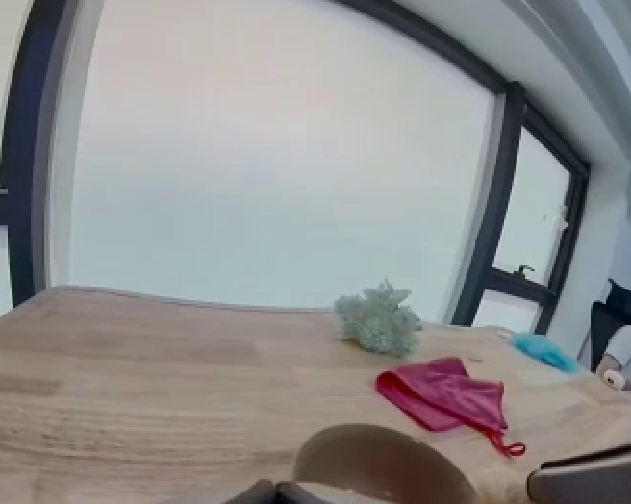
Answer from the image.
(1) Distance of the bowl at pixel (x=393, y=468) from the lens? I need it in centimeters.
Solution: 15.6 centimeters
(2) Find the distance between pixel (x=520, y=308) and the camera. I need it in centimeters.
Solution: 153.8 centimeters
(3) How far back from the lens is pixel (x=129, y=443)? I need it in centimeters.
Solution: 15.0 centimeters
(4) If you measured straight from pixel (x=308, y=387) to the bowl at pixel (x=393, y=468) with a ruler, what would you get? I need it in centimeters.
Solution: 15.4 centimeters
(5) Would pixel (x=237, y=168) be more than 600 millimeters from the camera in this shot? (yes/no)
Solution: yes
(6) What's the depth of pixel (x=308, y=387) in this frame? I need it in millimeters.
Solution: 296 millimeters
